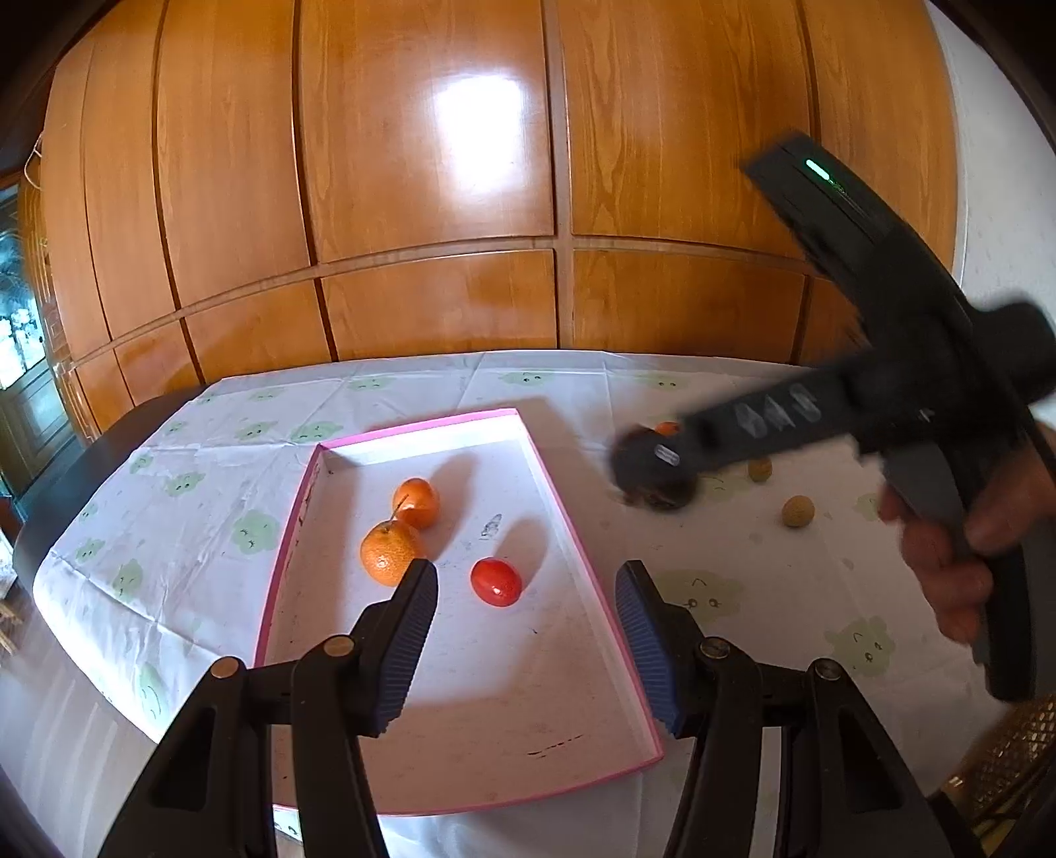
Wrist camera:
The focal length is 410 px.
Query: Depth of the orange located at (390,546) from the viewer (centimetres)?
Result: 22.1 cm.
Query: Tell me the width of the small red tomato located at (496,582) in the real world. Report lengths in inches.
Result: 1.2 in.
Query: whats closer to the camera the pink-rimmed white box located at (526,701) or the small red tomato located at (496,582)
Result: The pink-rimmed white box.
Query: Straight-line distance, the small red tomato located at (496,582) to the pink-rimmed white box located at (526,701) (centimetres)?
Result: 6.8 cm.
